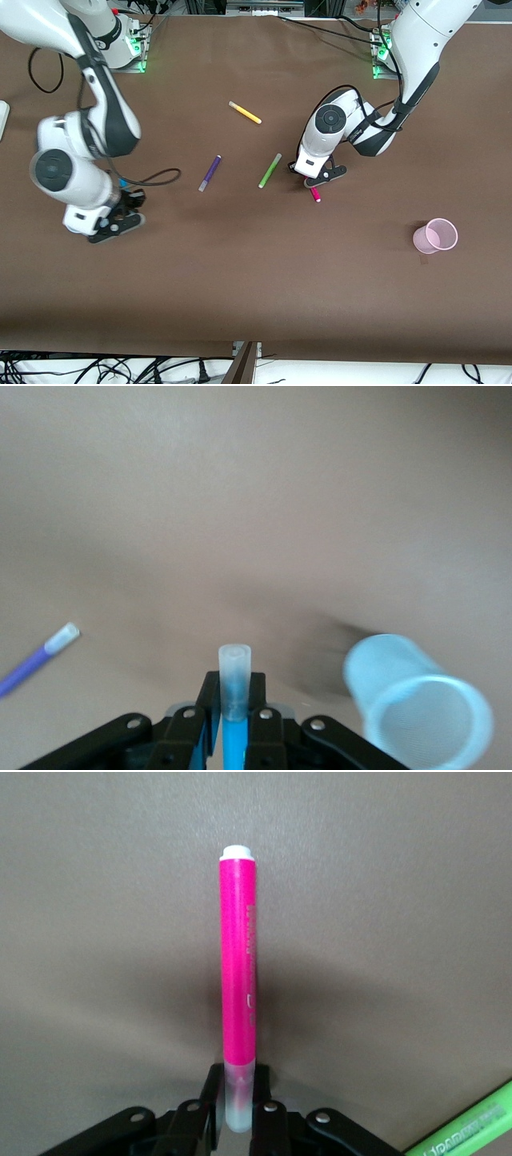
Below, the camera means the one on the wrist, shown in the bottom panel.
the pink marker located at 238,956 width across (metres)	0.014
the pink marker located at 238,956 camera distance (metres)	0.128
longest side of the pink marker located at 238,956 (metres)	0.129
